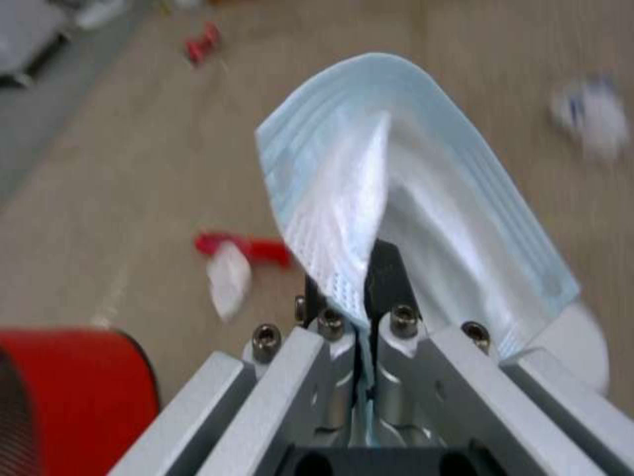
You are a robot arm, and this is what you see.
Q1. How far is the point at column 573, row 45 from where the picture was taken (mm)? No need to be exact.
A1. About 670 mm.

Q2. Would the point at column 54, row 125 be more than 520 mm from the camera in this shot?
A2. Yep.

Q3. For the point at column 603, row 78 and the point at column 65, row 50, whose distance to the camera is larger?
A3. The point at column 65, row 50.

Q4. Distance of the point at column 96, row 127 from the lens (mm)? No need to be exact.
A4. About 980 mm.

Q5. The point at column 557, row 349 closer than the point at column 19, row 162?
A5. Yep.

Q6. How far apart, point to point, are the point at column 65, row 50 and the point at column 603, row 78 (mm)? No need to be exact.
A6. About 1814 mm.

